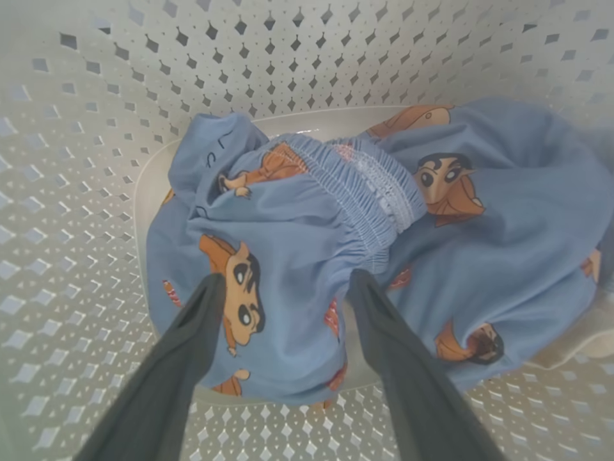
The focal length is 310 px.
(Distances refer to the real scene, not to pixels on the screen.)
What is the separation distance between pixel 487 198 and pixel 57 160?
0.565ft

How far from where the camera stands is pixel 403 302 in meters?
0.148

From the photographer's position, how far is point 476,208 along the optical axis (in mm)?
131

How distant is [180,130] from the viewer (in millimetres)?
163

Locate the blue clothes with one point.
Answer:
[303, 243]

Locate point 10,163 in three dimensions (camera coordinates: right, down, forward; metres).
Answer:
(-0.102, -0.023, 0.102)

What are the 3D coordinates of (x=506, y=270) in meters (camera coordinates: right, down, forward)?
(0.073, 0.015, 0.119)

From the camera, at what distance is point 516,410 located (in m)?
0.169

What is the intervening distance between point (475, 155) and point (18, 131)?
179 millimetres

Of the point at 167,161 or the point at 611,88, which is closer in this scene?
the point at 611,88

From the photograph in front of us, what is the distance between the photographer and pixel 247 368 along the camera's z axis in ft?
0.459

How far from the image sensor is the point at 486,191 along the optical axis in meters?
0.132

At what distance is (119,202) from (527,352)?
19.1cm

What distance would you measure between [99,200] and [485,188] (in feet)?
0.570

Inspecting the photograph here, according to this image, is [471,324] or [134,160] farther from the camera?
[134,160]

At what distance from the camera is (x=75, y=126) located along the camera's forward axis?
0.118 metres

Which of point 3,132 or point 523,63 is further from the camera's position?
point 523,63

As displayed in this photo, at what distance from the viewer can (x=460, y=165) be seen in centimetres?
14.4
